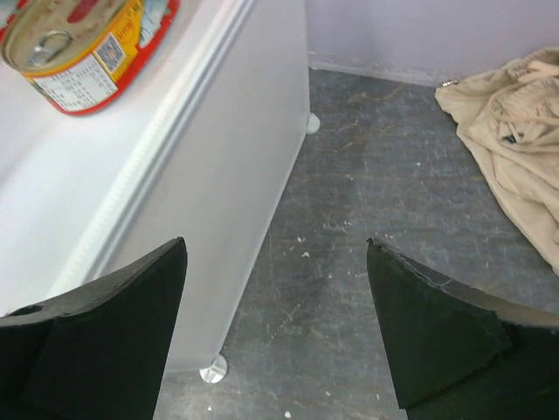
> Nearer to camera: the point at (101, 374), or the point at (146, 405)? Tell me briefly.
Looks like the point at (101, 374).
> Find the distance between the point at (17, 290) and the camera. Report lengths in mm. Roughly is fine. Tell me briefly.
Around 184 millimetres.
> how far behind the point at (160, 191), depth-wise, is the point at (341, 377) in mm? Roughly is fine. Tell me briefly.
About 206 millimetres further away.
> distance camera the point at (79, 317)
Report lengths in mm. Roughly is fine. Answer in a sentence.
That's 70 millimetres.
